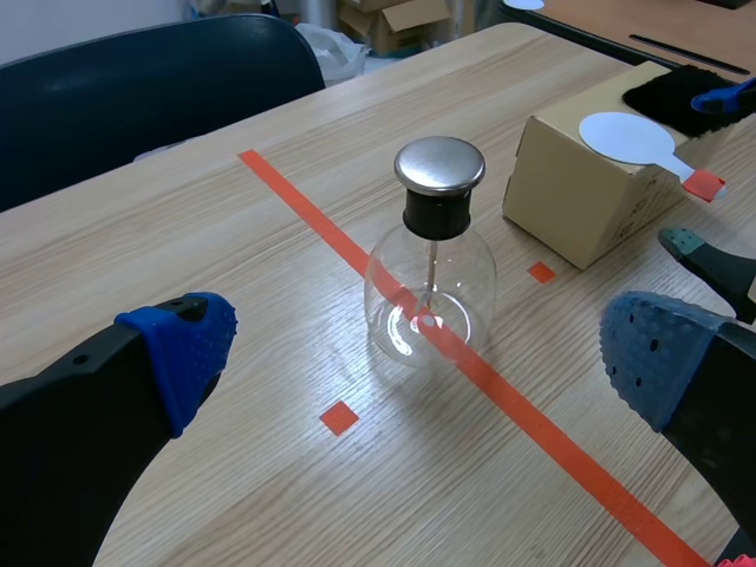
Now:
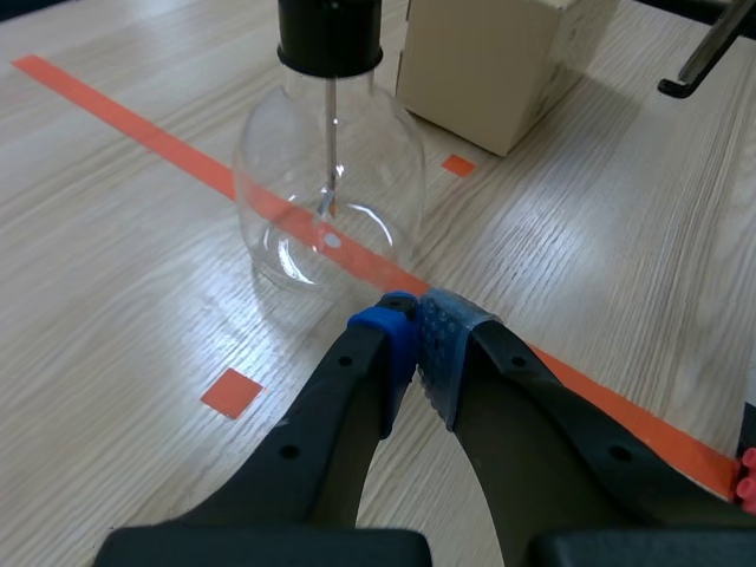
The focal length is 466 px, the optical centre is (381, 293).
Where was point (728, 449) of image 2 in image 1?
[709, 555]
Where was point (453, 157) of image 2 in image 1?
[538, 264]
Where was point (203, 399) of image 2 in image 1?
[320, 418]
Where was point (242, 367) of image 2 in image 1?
[349, 402]
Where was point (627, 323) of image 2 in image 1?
[651, 431]
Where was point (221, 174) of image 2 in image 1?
[359, 256]
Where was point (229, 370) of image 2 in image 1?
[340, 401]
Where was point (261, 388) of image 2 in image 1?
[358, 418]
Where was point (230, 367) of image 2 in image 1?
[341, 400]
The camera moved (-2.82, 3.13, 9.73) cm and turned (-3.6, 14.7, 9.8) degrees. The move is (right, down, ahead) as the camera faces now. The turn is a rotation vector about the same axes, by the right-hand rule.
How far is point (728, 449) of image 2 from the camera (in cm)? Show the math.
Same point in image 1: (709, 555)
Lens distortion: small
Without the rotation = (709, 555) rotated by (3.6, -14.7, -9.8) degrees = (579, 446)
Shift in x = 579 - 728 = -149 px
Pixels from centre = 579 - 381 = 198 px
Depth = (focal length * move right - pixels from centre * move ahead) / shift = (466 * (-2.82) - 198 * 9.73) / (-149) = (-1314.12 - 1926.54) / (-149) = -3240.66 / (-149) = 21.7 cm
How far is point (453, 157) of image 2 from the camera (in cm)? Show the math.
Same point in image 1: (538, 264)
Lens distortion: small
Without the rotation = (538, 264) rotated by (3.6, -14.7, -9.8) degrees = (405, 221)
Shift in y = 221 - 157 = 64 px
Pixels from centre = 221 - 293 = -72 px
Depth = (focal length * move down - pixels from centre * move ahead) / shift = (466 * 3.13 - (-72) * 9.73) / 64 = (1458.58 - (-700.56)) / 64 = 2159.14 / 64 = 33.7 cm
